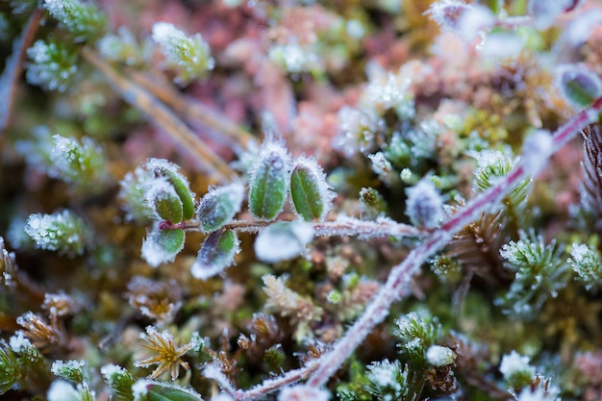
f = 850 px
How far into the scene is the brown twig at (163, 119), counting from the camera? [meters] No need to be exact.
0.08
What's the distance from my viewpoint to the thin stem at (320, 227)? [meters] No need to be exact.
0.07
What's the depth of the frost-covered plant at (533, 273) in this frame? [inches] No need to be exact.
3
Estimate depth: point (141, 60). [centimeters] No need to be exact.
8
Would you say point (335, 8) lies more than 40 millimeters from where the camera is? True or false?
true
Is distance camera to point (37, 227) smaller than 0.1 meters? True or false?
true
